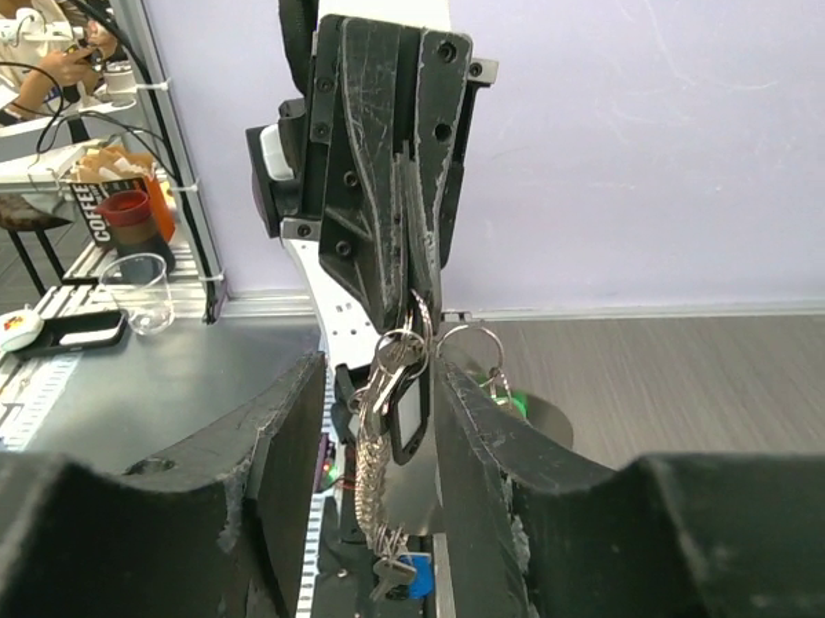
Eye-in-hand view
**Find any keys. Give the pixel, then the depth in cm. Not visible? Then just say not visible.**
x=398, y=355, 17 centimetres

